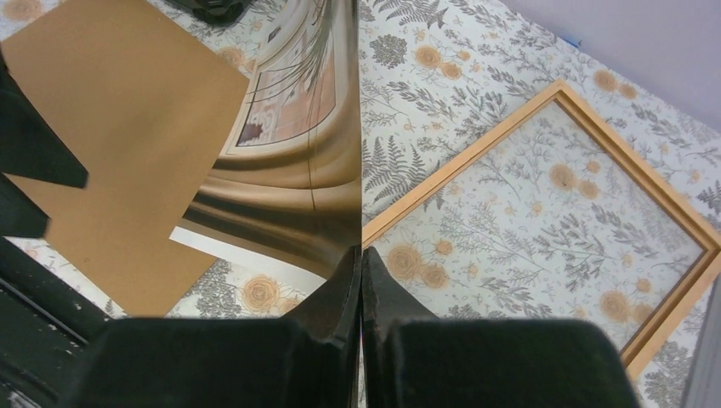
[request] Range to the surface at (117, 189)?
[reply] approx. 43.0 cm
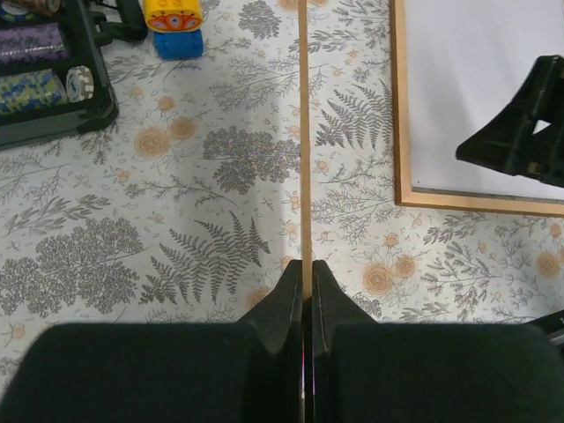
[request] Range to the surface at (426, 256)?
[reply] approx. 48.7 cm
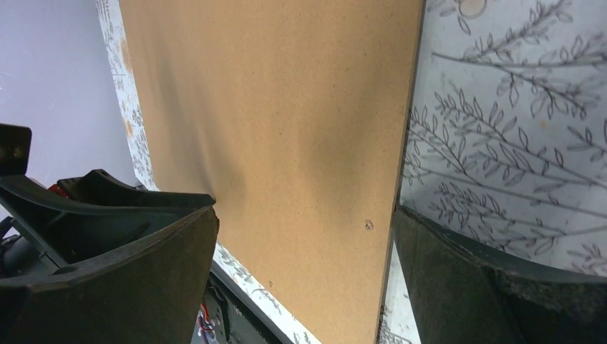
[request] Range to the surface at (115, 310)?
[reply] approx. 7.1 cm
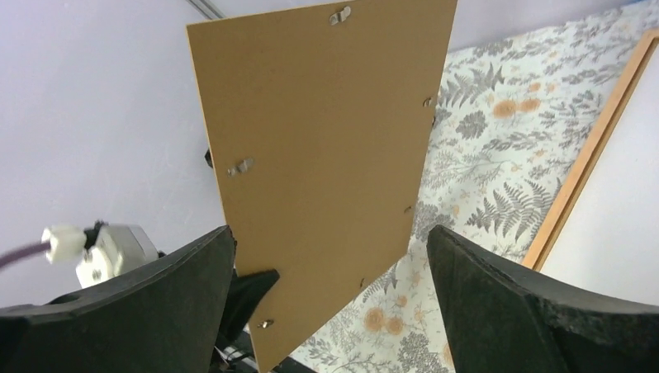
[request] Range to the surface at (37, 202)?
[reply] approx. 68.5 cm
